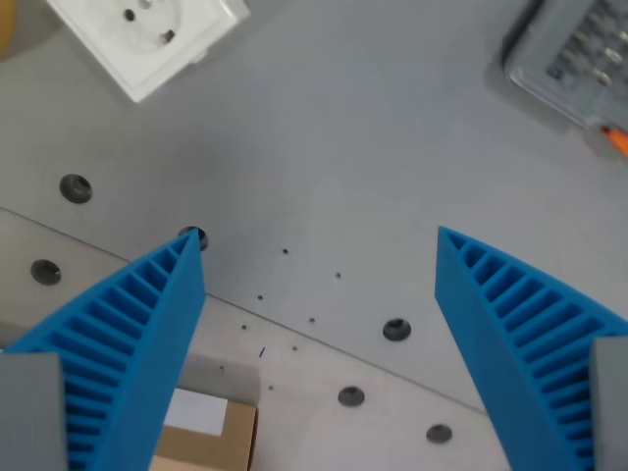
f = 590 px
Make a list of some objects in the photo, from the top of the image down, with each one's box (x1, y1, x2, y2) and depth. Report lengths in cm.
- white power socket: [48, 0, 250, 102]; 26.6 cm
- gray plastic case: [504, 0, 628, 130]; 29.4 cm
- cardboard box: [150, 390, 258, 471]; 36.9 cm

